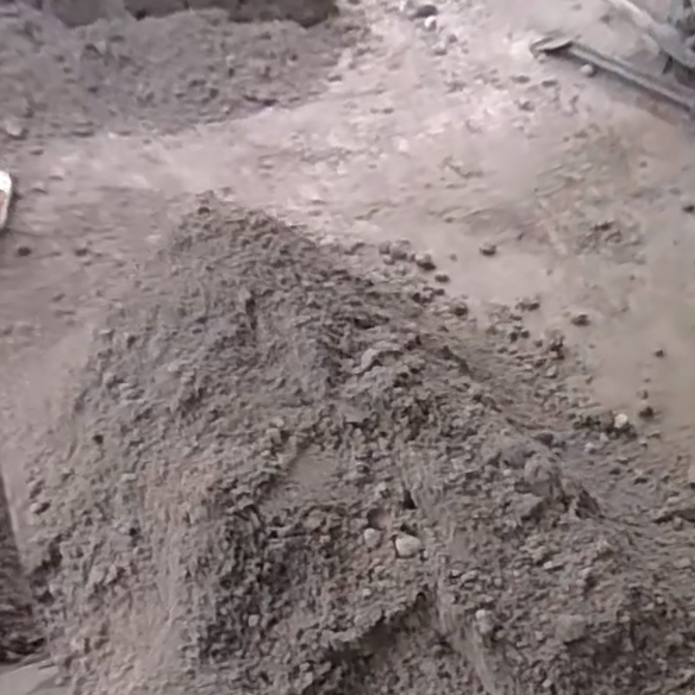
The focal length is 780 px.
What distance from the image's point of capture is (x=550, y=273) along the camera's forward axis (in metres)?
2.155

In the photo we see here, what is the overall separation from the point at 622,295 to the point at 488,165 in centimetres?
64.1

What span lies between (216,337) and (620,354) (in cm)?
104.7

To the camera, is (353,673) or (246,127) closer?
(353,673)

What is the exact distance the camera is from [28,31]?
2558 mm

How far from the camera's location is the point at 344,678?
123.0cm

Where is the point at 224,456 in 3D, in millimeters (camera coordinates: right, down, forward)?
(-199, 190, 1316)

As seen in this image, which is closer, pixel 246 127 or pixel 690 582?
pixel 690 582

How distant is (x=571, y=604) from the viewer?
1232 mm

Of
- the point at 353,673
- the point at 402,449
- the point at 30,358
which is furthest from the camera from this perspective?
the point at 30,358

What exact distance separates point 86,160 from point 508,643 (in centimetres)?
186.4

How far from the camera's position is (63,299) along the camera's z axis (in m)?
2.098

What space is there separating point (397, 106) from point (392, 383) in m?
1.582

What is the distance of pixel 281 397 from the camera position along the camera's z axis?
1402 millimetres

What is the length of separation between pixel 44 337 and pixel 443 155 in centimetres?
133.1

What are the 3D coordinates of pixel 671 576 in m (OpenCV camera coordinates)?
(0.623, 0.436, 1.375)

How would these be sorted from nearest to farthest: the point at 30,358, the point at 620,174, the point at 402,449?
the point at 402,449 < the point at 30,358 < the point at 620,174

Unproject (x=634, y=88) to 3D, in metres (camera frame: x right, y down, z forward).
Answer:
(0.970, -0.835, 2.713)

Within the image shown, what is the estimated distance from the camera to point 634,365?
6.255 feet

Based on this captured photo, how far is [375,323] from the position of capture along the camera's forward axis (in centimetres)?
150.2

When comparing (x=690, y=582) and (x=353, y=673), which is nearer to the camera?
(x=353, y=673)

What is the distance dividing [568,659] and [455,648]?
0.622 ft

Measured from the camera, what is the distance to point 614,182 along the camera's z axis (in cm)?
244.1
